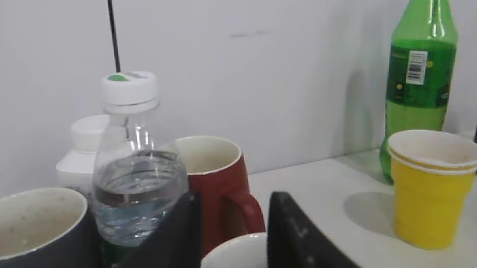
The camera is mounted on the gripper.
Input: does the grey mug seen at (20, 255) fall within 7.5 centimeters of gripper tips
Write 1 for yes and 0 for no.
Output: 0
